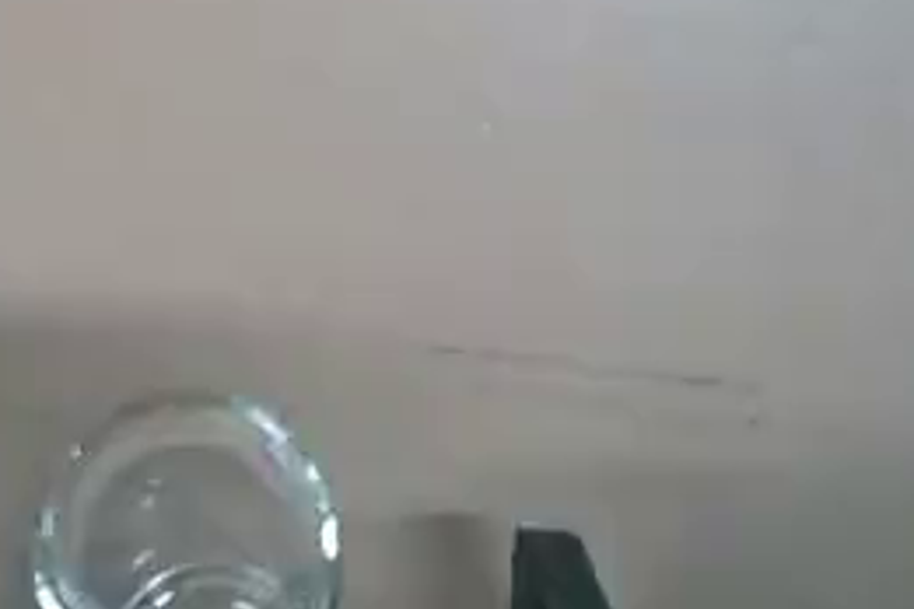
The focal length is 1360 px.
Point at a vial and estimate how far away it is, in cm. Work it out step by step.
Position in the image: (190, 575)
Opposite edges: (36, 607), (334, 607)
Apparent span = 334 − 36 = 298 px
True span ≈ 2.5 cm
Depth = focal length × true span / apparent span = 1360 × 2.5 / 298 = 11.4 cm
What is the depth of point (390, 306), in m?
0.191
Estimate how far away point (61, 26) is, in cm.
21.4
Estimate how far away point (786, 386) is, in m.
0.186
